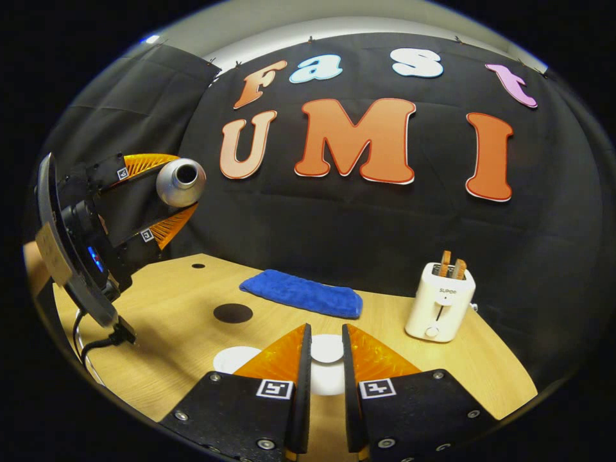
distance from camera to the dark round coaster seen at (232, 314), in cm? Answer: 41
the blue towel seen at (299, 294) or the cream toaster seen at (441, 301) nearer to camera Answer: cream toaster
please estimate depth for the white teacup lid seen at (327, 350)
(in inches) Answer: 4
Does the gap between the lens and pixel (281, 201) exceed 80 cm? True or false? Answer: False
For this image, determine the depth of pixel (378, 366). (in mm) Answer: 82
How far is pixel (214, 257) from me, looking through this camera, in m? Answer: 0.82
